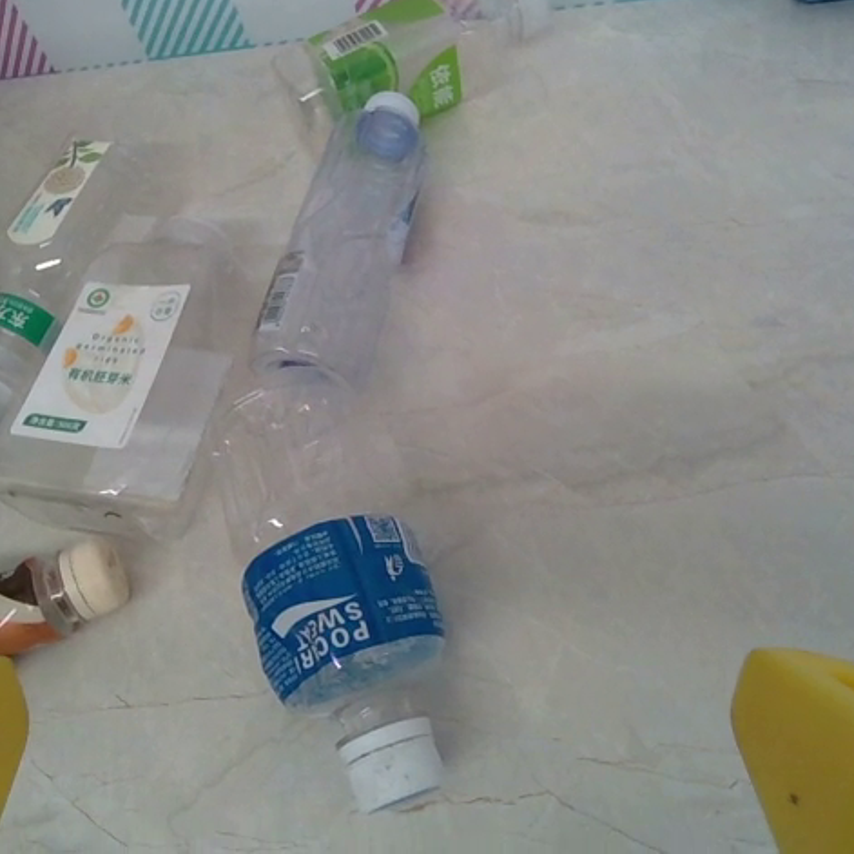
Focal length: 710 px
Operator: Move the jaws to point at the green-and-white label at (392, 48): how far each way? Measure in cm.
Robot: 1.2 cm to the right; 8.4 cm up
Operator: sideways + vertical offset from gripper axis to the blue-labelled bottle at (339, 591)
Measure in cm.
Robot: 1.0 cm to the left; 8.0 cm down
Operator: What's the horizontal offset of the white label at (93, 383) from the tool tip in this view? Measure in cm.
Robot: 12.4 cm to the left
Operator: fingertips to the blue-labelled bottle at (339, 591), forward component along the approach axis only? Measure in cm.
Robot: 11.6 cm
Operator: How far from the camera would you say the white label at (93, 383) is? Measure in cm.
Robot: 31.7 cm
